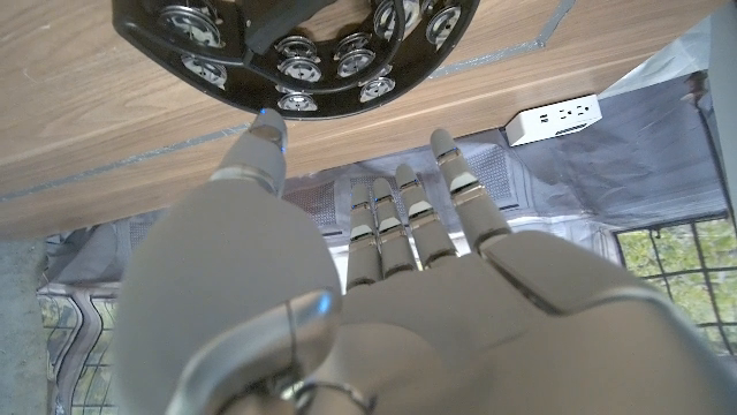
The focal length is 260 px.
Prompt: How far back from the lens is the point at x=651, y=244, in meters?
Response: It's roughly 0.467 m from the lens.

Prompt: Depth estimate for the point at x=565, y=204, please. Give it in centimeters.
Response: Its depth is about 50.2 cm.

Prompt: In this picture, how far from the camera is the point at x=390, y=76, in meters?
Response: 0.264 m from the camera.

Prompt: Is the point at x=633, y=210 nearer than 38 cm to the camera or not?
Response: no

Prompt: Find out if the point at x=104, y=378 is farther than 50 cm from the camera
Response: yes

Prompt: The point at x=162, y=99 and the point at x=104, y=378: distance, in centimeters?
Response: approx 68.3 cm

